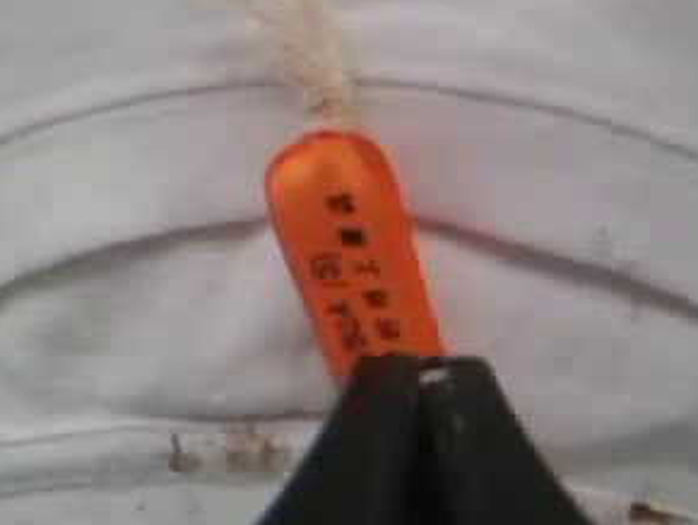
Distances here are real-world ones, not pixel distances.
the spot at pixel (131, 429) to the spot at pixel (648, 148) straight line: 8.5 centimetres
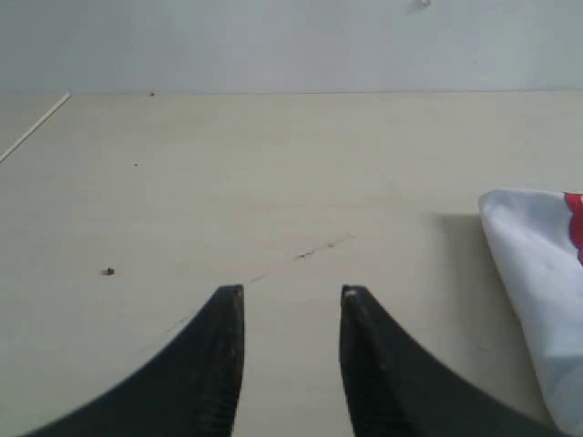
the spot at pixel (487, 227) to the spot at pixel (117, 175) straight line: 38.1 centimetres
